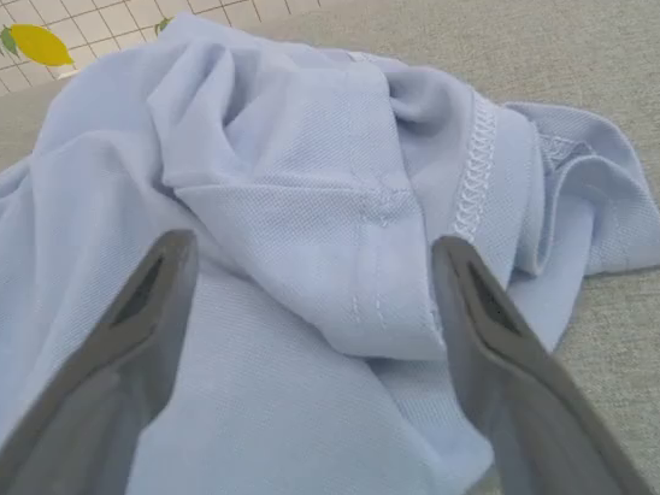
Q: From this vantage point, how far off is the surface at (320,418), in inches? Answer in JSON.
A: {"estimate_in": 6.4}
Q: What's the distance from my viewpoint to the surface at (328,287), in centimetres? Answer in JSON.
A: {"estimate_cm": 15.8}
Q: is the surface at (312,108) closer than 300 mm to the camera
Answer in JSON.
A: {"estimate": true}
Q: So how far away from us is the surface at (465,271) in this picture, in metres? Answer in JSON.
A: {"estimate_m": 0.094}
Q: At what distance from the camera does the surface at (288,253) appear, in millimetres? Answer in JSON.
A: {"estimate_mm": 163}
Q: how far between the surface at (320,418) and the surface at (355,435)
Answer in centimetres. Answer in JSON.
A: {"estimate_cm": 1.0}
